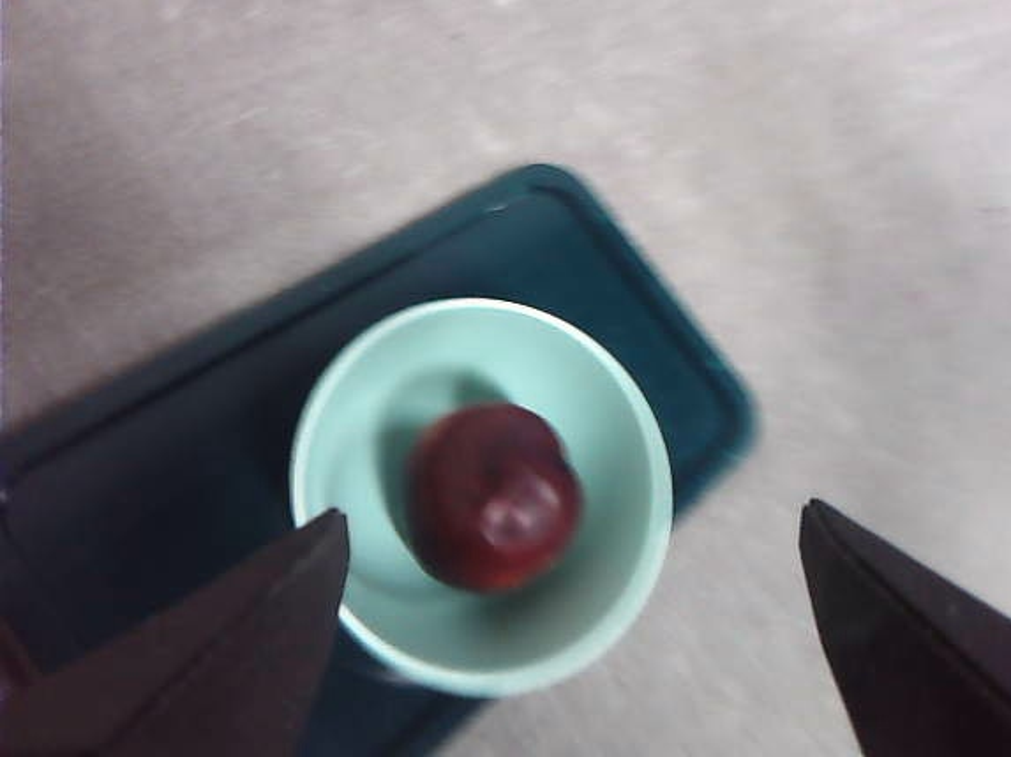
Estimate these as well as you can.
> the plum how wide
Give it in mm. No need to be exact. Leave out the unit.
56
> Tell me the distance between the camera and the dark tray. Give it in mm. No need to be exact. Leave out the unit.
265
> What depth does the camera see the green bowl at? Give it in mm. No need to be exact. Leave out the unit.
259
